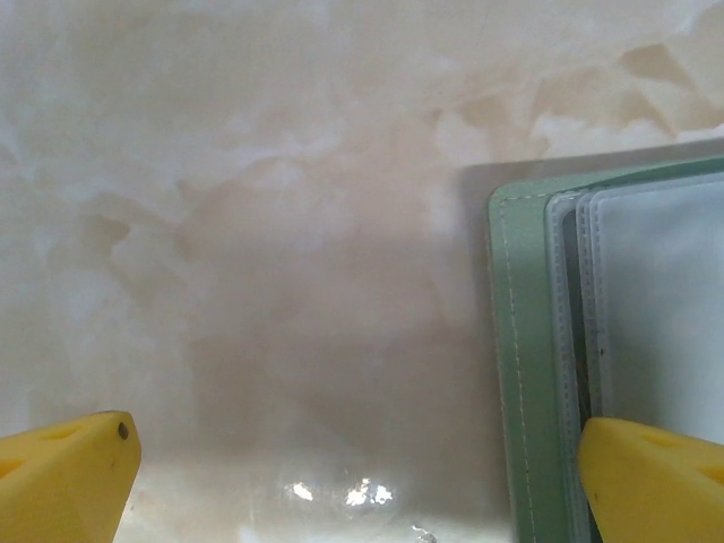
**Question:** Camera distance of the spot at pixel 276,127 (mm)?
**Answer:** about 106 millimetres

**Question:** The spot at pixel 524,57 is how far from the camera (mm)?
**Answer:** about 99 millimetres

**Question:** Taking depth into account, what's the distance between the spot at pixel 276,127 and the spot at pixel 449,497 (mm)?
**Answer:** about 97 millimetres

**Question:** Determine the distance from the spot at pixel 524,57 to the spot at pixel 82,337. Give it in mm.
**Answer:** about 128 millimetres

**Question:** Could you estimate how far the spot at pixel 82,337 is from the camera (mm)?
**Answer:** about 114 millimetres

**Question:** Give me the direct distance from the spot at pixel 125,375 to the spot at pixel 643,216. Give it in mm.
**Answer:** about 126 millimetres

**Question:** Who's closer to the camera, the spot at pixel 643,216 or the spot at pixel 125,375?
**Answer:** the spot at pixel 643,216

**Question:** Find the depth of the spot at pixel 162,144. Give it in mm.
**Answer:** about 110 millimetres

